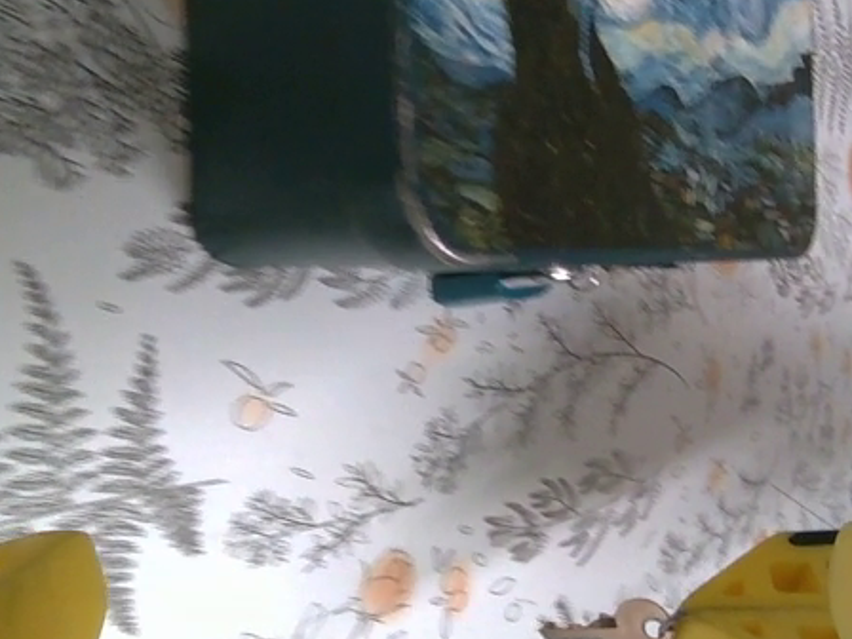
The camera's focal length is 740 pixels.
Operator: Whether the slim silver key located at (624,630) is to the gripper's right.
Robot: Yes.
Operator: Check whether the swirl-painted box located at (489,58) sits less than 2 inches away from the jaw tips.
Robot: No.
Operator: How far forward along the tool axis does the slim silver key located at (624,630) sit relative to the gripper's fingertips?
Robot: About 2.1 inches.
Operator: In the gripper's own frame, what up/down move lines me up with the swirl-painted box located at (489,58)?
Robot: Up: 2.1 inches.
